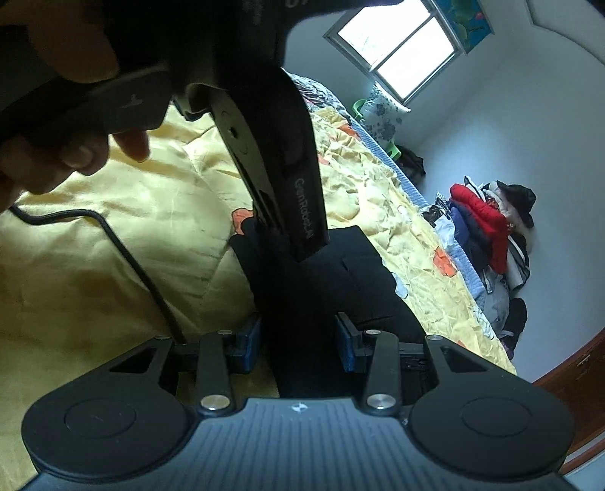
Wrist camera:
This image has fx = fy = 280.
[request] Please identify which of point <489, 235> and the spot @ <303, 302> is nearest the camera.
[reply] The spot @ <303, 302>.
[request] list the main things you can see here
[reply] bed, yellow bedspread, black cloth, two grippers, hand, cable, pillow, window, pile of clothes
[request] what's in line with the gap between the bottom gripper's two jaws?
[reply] A piece of black cloth lying on the bed.
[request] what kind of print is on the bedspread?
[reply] It has scattered orange shapes on a yellow background.
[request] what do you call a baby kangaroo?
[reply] a joey
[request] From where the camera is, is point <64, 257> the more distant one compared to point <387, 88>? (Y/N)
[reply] N.
